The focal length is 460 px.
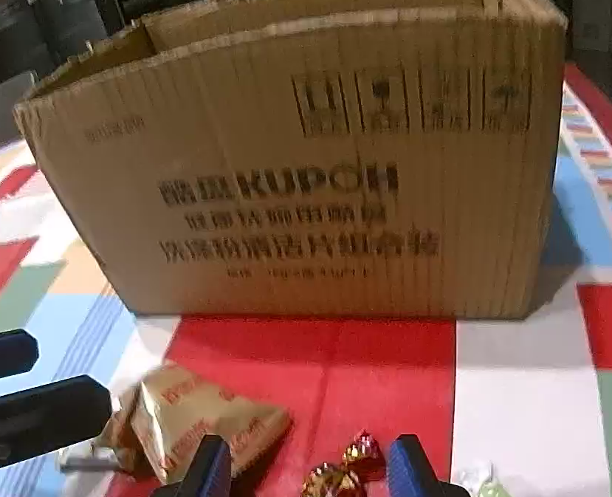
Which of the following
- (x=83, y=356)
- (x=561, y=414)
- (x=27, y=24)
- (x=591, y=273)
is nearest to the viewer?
(x=561, y=414)

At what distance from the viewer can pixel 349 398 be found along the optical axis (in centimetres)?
20.2

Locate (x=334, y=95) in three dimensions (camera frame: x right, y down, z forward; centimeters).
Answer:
(1.0, -5.4, 15.3)

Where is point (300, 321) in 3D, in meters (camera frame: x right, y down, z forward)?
(-0.003, 0.039, 0.244)

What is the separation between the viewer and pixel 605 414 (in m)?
0.16

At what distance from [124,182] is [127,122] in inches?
1.31

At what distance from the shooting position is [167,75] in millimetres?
156

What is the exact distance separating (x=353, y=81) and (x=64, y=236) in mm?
341

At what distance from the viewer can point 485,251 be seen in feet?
0.61

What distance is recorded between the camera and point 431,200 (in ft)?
0.57

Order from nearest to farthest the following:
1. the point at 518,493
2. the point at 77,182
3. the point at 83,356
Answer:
the point at 518,493 → the point at 77,182 → the point at 83,356

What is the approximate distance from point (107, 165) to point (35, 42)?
6.247 feet

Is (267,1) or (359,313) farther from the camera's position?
(267,1)

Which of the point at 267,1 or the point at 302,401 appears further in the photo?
the point at 267,1

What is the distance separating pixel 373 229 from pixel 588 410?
0.422ft

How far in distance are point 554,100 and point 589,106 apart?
34.3 cm

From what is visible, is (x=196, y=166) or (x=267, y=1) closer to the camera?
(x=196, y=166)

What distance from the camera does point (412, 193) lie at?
0.17 meters

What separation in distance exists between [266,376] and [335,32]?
162mm

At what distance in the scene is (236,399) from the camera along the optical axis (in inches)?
7.22

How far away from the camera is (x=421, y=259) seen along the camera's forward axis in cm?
19.8

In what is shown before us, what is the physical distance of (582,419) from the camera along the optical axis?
0.546ft

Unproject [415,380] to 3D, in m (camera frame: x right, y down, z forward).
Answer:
(0.051, 0.061, 0.202)
